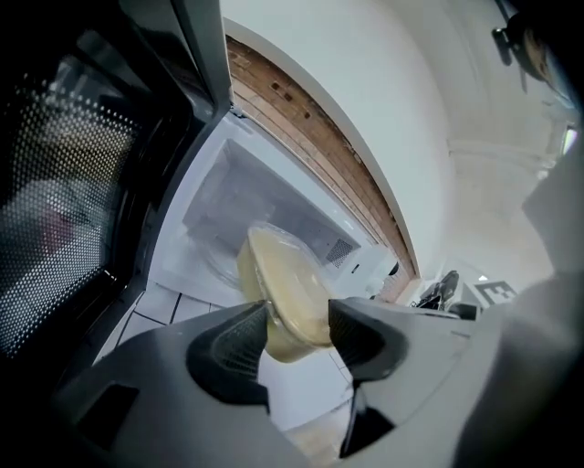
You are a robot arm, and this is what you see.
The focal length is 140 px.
(1) Identify whichever of the surface at (266, 159) and the surface at (403, 168) lies farther from the camera.
Options: the surface at (266, 159) | the surface at (403, 168)
Solution: the surface at (403, 168)
(2) I need the depth offset of the surface at (416, 215) relative to the surface at (183, 313), please.
Options: 47.6 inches | 32.7 inches
Solution: 32.7 inches
(3) How do the surface at (241, 151) and the surface at (308, 171) compare, which is closer to the camera?
Options: the surface at (241, 151) | the surface at (308, 171)
Solution: the surface at (241, 151)
(4) please estimate depth for the surface at (320, 210)
Options: 7.6 inches | 16.4 inches
Solution: 7.6 inches
